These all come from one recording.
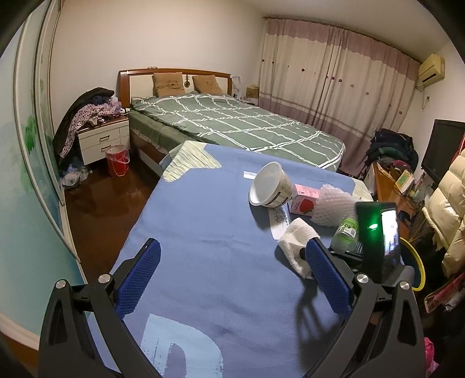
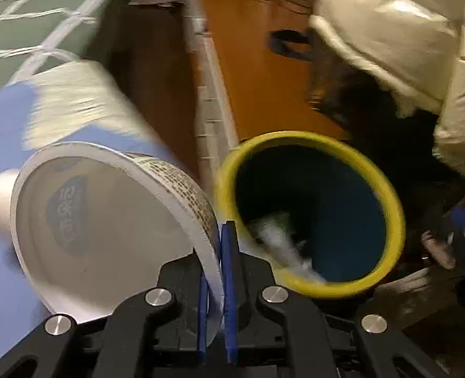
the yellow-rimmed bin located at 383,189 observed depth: 40cm
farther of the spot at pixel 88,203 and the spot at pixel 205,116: the spot at pixel 205,116
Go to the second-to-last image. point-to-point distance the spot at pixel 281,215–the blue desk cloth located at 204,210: 16cm
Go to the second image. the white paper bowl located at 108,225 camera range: 12cm
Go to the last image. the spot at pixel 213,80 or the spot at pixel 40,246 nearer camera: the spot at pixel 40,246
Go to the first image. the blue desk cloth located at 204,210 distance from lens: 33cm
